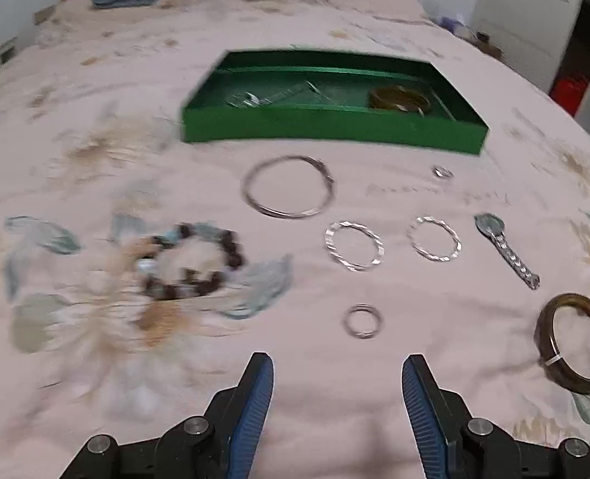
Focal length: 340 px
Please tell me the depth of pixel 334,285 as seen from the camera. 19.2cm, roughly.
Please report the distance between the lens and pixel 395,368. It's roughly 15.7cm from the lens.
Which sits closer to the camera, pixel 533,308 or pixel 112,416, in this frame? Pretty sure it's pixel 112,416.
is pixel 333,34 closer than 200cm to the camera Yes.
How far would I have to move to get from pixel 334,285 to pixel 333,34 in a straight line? Roughly 64.2cm in a straight line.
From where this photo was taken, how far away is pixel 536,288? It's roughly 19.1cm from the lens.
